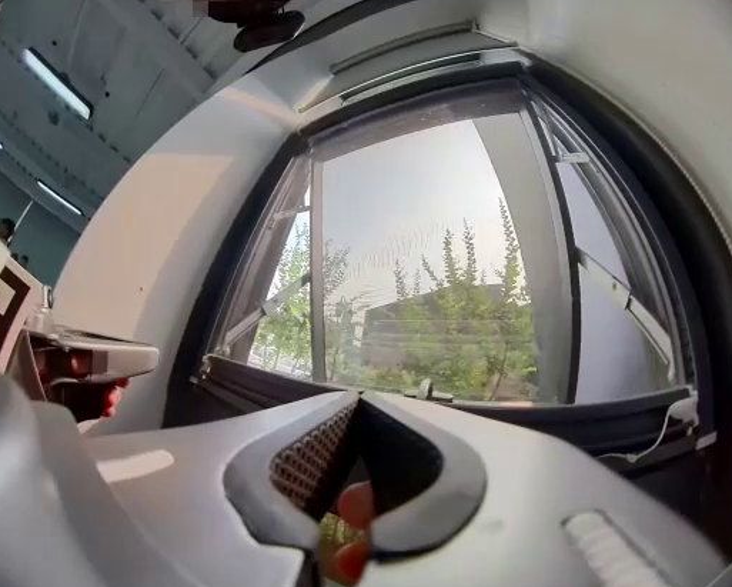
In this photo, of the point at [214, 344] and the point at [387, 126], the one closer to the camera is the point at [214, 344].
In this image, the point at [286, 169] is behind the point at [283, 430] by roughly 17.9 inches.
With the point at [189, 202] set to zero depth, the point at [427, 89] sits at 4.2 inches.
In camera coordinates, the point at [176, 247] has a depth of 12.3 inches.
